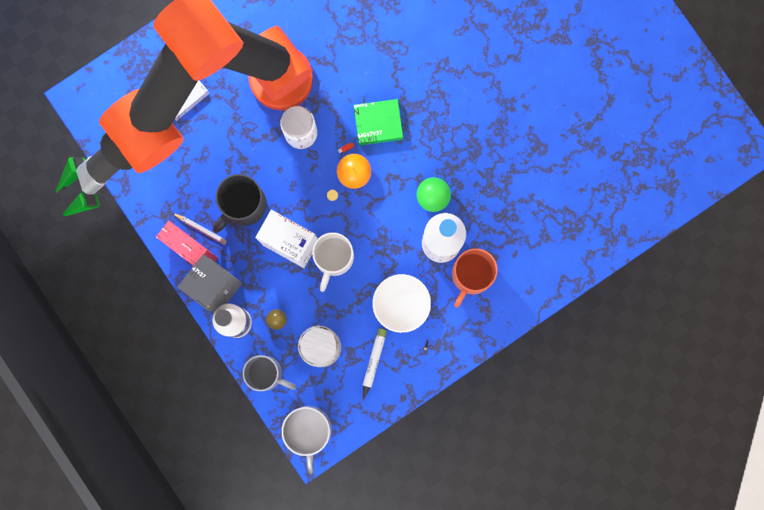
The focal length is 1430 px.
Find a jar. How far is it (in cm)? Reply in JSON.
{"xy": [319, 347], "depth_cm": 261.6}
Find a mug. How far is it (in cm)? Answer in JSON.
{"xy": [332, 256], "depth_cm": 277.9}
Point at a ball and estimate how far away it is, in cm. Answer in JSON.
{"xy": [434, 194], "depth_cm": 272.6}
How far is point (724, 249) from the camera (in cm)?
340.6
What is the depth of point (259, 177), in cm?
279.6
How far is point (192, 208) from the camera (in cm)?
279.2
